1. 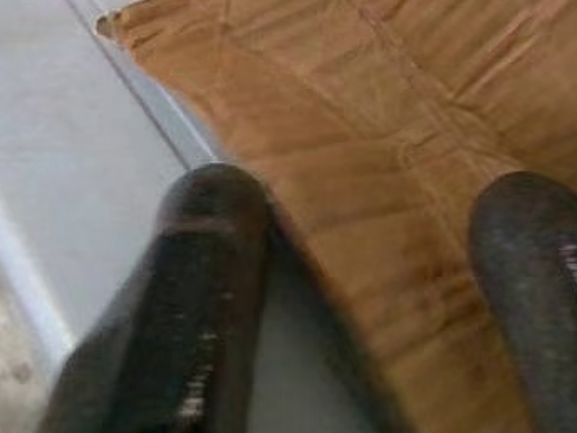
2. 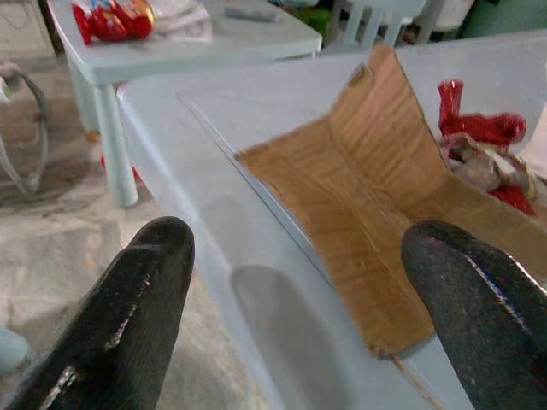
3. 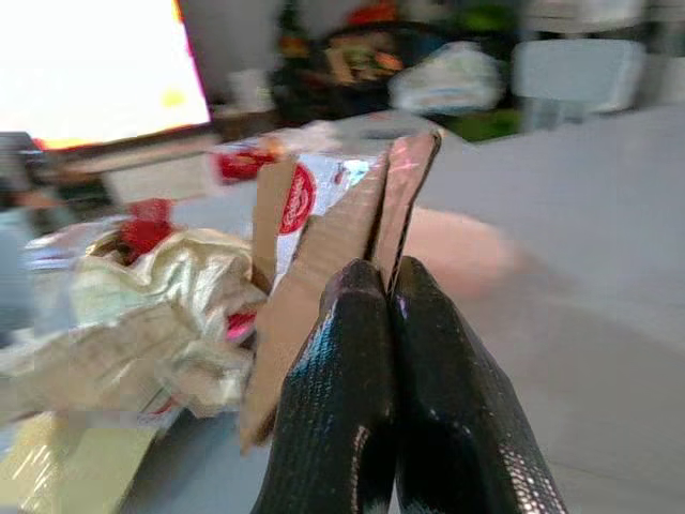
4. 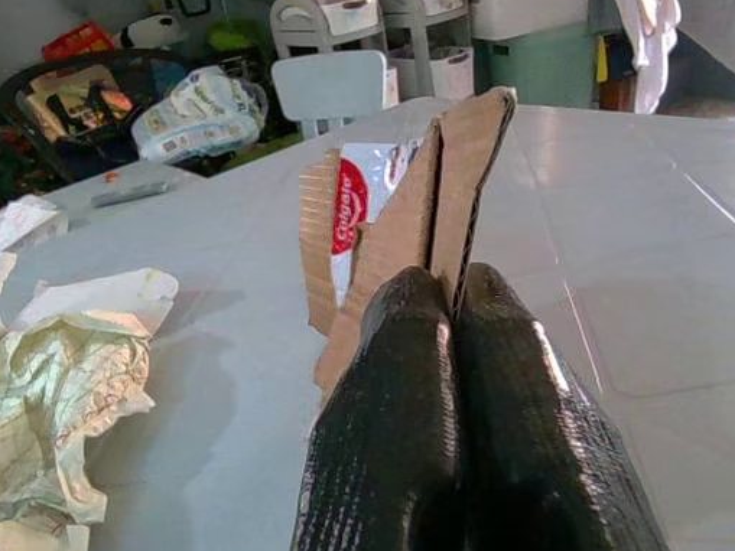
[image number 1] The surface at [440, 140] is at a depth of 124 mm.
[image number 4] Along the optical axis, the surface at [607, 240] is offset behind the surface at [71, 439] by 133 mm.
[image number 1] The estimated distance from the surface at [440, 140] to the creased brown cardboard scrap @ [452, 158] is 5 mm.
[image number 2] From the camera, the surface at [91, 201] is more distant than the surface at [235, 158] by 903 mm.
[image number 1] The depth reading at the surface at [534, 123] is 116 mm.
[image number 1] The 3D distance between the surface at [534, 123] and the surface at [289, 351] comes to 58 mm.
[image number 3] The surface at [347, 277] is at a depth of 83 mm.
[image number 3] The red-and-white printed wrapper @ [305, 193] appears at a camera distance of 175 mm.
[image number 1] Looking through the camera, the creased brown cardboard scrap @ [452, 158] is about 121 mm away.
